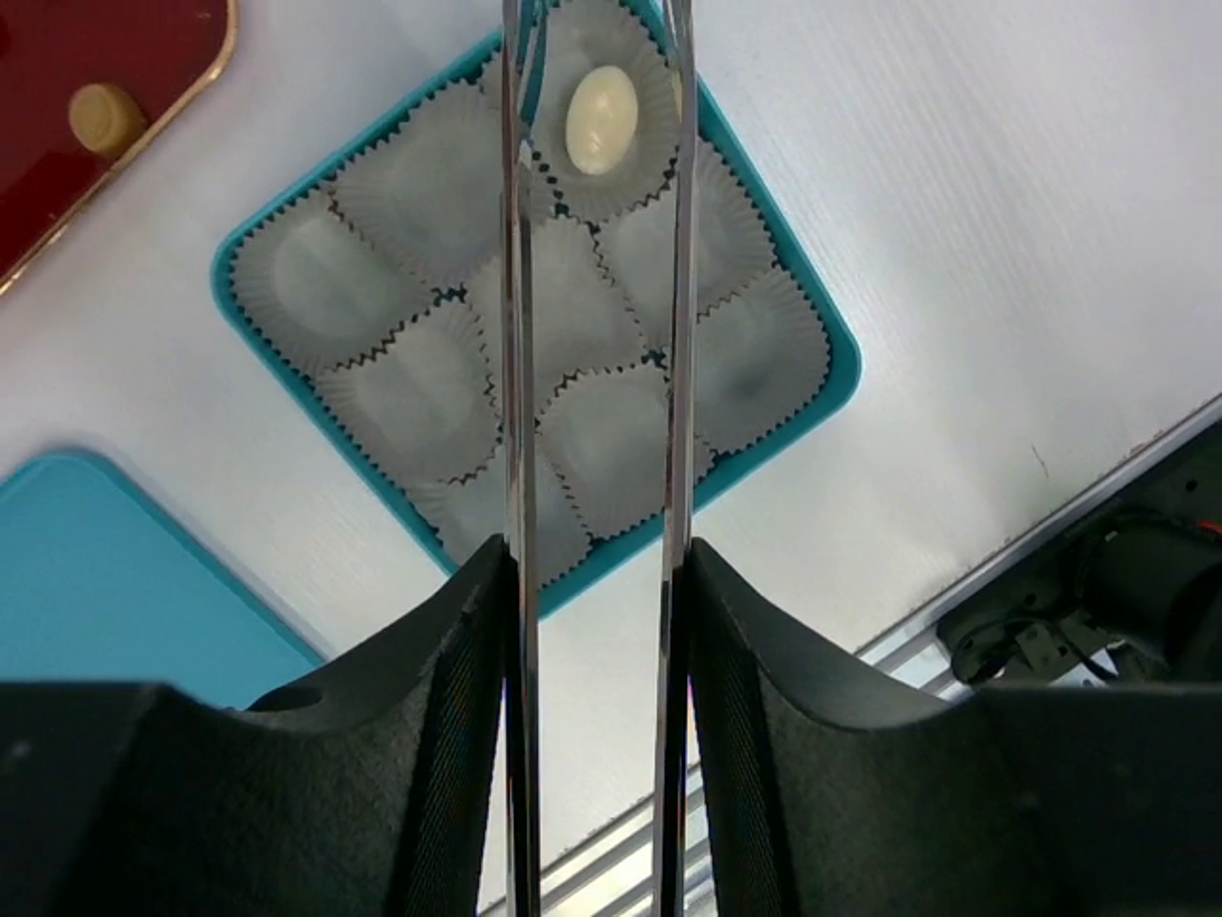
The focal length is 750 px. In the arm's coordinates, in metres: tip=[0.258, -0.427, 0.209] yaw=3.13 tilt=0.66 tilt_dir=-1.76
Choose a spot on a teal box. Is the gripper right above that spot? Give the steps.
Teal box: pixel (608, 553)
Where the gripper would land: (546, 414)
Gap right in the picture ≈ 0.025 m
Gap up in the picture ≈ -0.059 m
Picture right, in the arm's axes = (cos(yaw), sin(yaw)) = (cos(3.13), sin(3.13)) = (-1.000, 0.012)
Picture up, in the arm's axes = (-sin(yaw), cos(yaw)) = (-0.012, -1.000)
Move = gap right × picture right + gap up × picture up = 0.025 × (-1.000, 0.012) + (-0.059) × (-0.012, -1.000) = (-0.024, 0.059) m
New position = tip + move = (0.258, -0.427) + (-0.024, 0.059) = (0.234, -0.368) m
Distance to move = √((-0.024)² + 0.059²) = 0.064 m
Lined up (within 0.02 m)? 0.064 ≥ 0.02, so no
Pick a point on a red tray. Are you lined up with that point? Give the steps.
Red tray: pixel (159, 48)
Where the gripper would land: (546, 414)
Gap right in the picture ≈ -0.142 m
Gap up in the picture ≈ 0.139 m
Picture right, in the arm's axes = (cos(yaw), sin(yaw)) = (cos(3.13), sin(3.13)) = (-1.000, 0.012)
Picture up, in the arm's axes = (-sin(yaw), cos(yaw)) = (-0.012, -1.000)
Move = gap right × picture right + gap up × picture up = -0.142 × (-1.000, 0.012) + 0.139 × (-0.012, -1.000) = (0.140, -0.141) m
New position = tip + move = (0.258, -0.427) + (0.140, -0.141) = (0.398, -0.568) m
Distance to move = √(0.140² + (-0.141)²) = 0.199 m
Lined up (within 0.02 m)? 0.199 ≥ 0.02, so no
